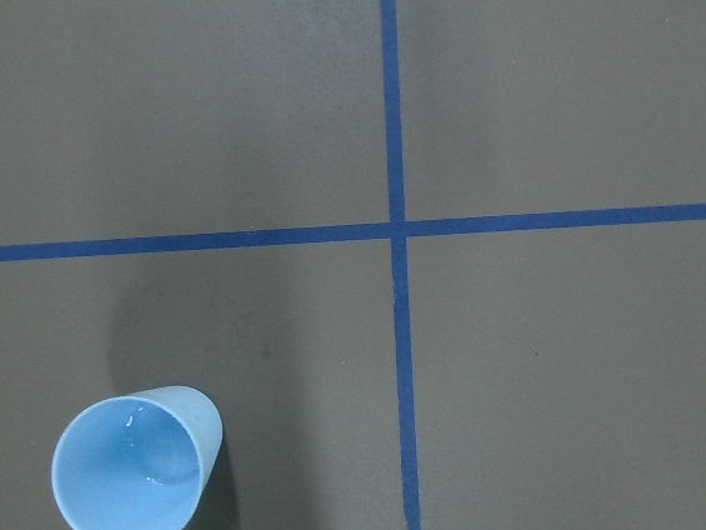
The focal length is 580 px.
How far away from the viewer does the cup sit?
13.4 inches
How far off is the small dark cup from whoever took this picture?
Not found
